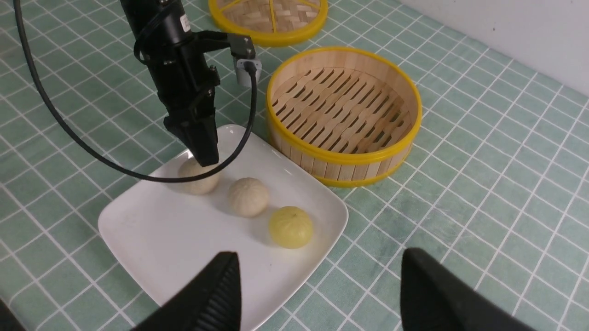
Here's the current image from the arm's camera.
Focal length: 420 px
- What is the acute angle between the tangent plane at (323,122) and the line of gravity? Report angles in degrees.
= 90
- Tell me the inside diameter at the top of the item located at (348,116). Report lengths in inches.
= 8.5
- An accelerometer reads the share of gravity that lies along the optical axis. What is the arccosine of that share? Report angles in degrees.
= 38
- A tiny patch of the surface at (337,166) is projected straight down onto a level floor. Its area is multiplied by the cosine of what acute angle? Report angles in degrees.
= 90
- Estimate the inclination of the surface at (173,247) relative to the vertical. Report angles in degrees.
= 90
